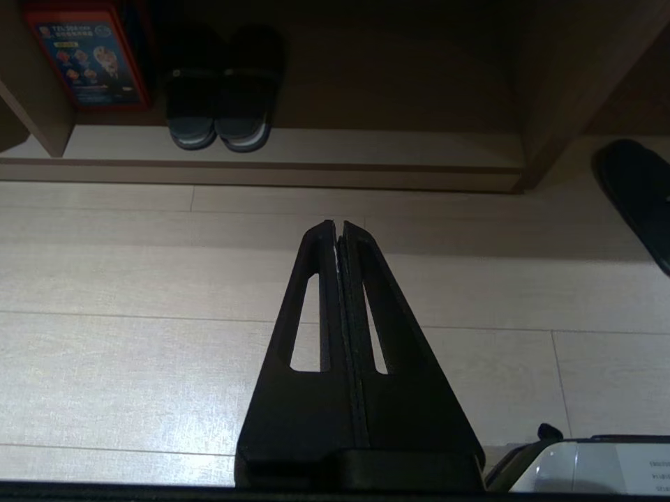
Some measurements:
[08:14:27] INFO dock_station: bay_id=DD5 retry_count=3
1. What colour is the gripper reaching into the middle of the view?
The gripper is black.
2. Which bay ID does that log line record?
The bay ID recorded is DD5.
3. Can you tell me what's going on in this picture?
A black two-fingered gripper points over a pale plank floor towards a low wooden compartment holding a pair of dark slippers and a red-edged box, with another dark shoe off to the right.
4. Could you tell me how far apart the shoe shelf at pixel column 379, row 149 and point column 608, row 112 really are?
49 cm
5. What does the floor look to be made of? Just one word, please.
Wood
